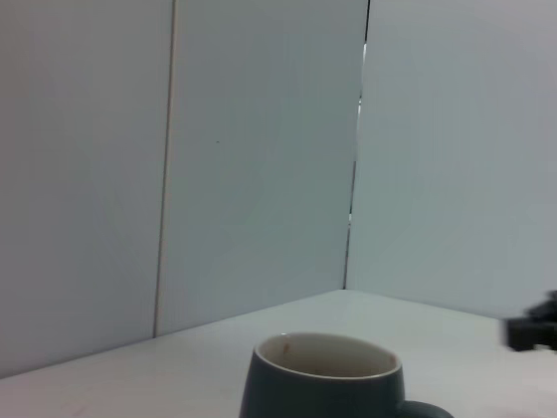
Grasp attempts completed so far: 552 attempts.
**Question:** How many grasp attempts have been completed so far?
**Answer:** 552 attempts

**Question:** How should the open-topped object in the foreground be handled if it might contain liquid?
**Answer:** It should be kept upright and moved slowly to avoid spilling.

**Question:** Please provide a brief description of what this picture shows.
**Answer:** The picture shows a dark mug with a pale interior in front of a white surface and light-coloured upright panels, with a blurred dark object at the right edge.

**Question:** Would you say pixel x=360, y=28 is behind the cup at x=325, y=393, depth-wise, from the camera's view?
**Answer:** yes

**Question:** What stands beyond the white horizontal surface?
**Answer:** Light-coloured upright panels stand behind the white surface.

